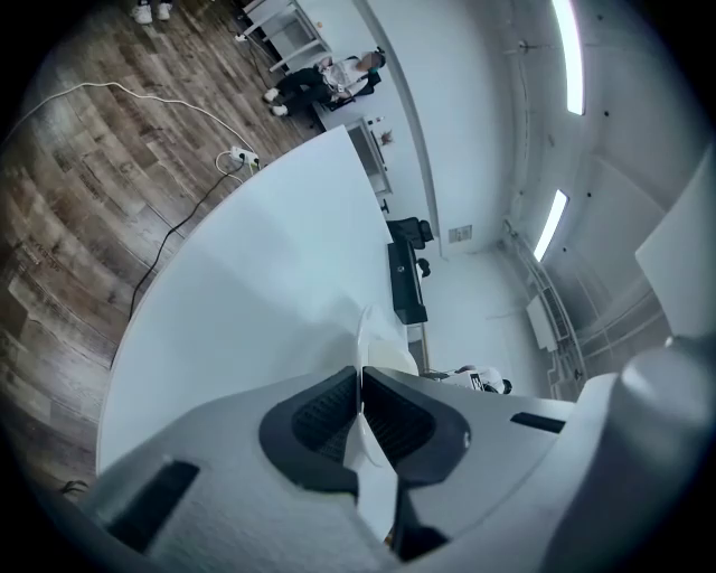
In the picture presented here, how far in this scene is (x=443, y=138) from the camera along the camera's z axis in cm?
200.5

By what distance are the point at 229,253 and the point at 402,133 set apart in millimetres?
3192

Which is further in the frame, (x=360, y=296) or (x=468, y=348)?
(x=468, y=348)

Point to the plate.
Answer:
[366,335]

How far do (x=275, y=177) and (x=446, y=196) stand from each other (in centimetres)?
364.7

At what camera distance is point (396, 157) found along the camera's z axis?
7.871ft

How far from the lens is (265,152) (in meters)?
1.086

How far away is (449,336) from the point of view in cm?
315.0

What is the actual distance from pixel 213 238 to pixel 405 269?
0.479m

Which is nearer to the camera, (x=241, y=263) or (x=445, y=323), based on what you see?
(x=241, y=263)

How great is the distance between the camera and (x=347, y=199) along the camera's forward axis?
0.274 m

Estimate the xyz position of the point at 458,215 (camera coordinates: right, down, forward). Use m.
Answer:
(2.133, -1.500, 3.153)

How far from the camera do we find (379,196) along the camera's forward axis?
217.8cm

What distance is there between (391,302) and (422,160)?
3.113m

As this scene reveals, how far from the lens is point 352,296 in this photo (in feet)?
0.700

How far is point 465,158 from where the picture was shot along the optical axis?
2190 millimetres

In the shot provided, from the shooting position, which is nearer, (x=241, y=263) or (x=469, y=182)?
(x=241, y=263)

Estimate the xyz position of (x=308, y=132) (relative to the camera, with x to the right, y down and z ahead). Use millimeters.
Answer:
(-672, -2083, 1788)
